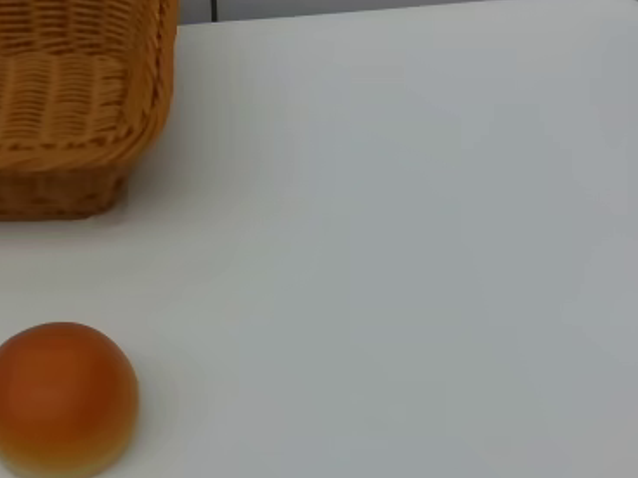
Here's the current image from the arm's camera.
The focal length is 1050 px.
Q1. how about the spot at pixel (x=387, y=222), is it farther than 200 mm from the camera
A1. Yep.

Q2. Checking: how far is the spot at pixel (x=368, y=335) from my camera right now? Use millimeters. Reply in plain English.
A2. The spot at pixel (x=368, y=335) lies at roughly 500 mm from the camera.

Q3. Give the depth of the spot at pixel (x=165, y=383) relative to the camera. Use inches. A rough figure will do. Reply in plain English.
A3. The camera is separated from the spot at pixel (x=165, y=383) by 19 in.

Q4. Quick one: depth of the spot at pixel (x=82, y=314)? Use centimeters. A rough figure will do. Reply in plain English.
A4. From the lens, the spot at pixel (x=82, y=314) is about 50 cm away.

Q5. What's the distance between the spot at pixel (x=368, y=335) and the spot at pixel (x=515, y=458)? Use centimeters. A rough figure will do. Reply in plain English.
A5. From the spot at pixel (x=368, y=335) to the spot at pixel (x=515, y=458) it is 9 cm.

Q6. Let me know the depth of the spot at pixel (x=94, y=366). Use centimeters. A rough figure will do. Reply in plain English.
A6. The z-distance from the camera to the spot at pixel (x=94, y=366) is 42 cm.

